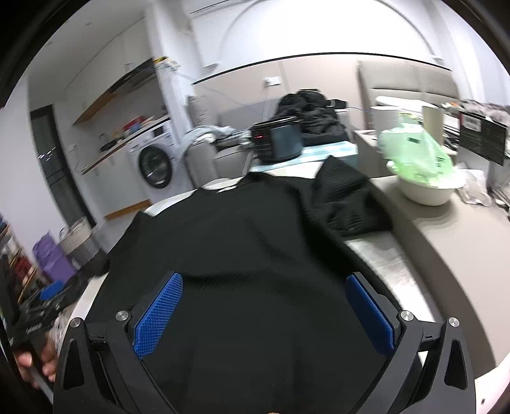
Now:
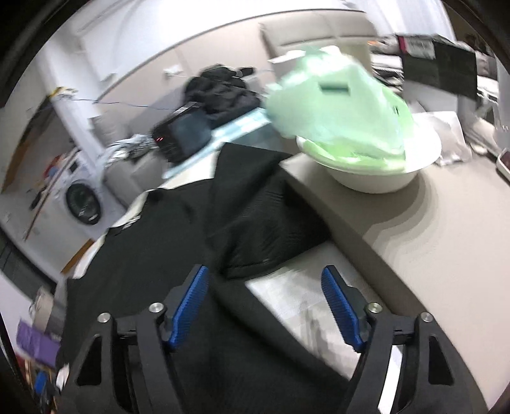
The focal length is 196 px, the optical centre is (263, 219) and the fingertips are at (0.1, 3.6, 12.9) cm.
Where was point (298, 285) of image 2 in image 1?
[368, 249]
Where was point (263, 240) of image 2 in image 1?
[351, 219]
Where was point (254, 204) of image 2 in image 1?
[347, 199]
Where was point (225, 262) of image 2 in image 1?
[326, 222]
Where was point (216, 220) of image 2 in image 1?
[321, 199]
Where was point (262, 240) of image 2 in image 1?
[350, 218]
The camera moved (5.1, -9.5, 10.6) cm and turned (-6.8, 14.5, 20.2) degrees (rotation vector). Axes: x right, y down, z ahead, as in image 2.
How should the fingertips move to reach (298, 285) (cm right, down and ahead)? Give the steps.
Match in image 1: (368, 249)
Lens distortion: large, but it mostly cancels out here
Corrected for the turn = (368, 249) rotated by (6.8, -14.5, -20.2) degrees = (311, 198)
Shift in y = 198 - 285 = -87 px
Pixels from centre = 198 - 219 = -21 px
Depth = (focal length · move down - pixels from centre · move ahead) / shift = (196 · (-9.5) - (-21) · 10.6) / (-87) = (-1862 - (-222.6)) / (-87) = -1639.4 / (-87) = 18.8 cm
Right of the camera ≈ 3.6 cm
Down from the camera ≈ 6.7 cm
Offset = (right, down, depth) - fingertips = (3.6, 6.7, 18.8) - (0.1, 3.6, 12.9) = (3.5, 3.1, 5.9) cm
Between the fingers? no
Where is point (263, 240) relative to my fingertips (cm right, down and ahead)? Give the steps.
Match in image 1: (351, 219)
Lens distortion: small
Corrected for the turn = (351, 219) rotated by (6.8, -14.5, -20.2) degrees = (289, 176)
Shift in y = 176 - 240 = -64 px
Pixels from centre = 176 - 219 = -43 px
Depth = (focal length · move down - pixels from centre · move ahead) / shift = (196 · (-9.5) - (-43) · 10.6) / (-64) = (-1862 - (-455.8)) / (-64) = -1406.2 / (-64) = 22.0 cm
Right of the camera = (x - centre x) · depth / focal length = (263 - 263) · 22.0 / 196 = 0.0 cm
Down from the camera = (y - centre y) · depth / focal length = (240 - 219) · 22.0 / 196 = 2.4 cm
Offset = (right, down, depth) - fingertips = (0.0, 2.4, 22.0) - (0.1, 3.6, 12.9) = (-0.1, -1.2, 9.1) cm
Between the fingers? no
